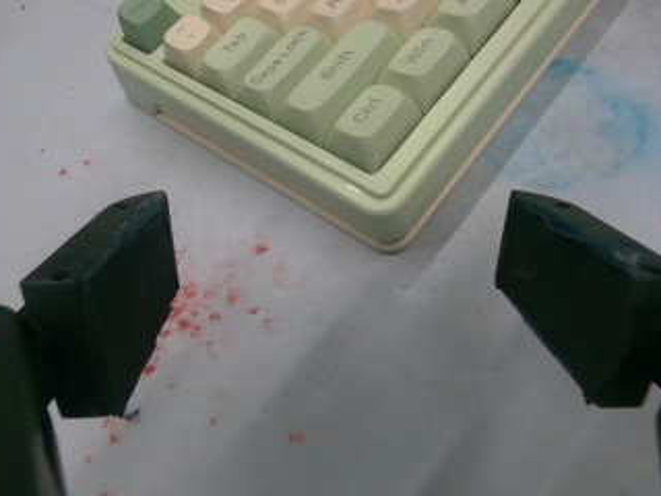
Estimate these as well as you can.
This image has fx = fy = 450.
In this image, the depth of the spot at (659,195) is roughly 11.8 centimeters.
From the look of it, the spot at (445,420) is 10.7 centimeters from the camera.
Along the camera's viewing axis, the spot at (139,143) is 18.5 centimeters out.
In camera coordinates, the spot at (575,54) has a depth of 14.4 centimeters.
Along the camera's viewing axis, the spot at (449,172) is 12.7 centimeters out.
The distance from the camera to the spot at (44,203) is 18.3 centimeters.
The depth of the spot at (197,172) is 16.7 centimeters.
The distance from the spot at (139,143) to the spot at (575,54) is 16.4 centimeters.
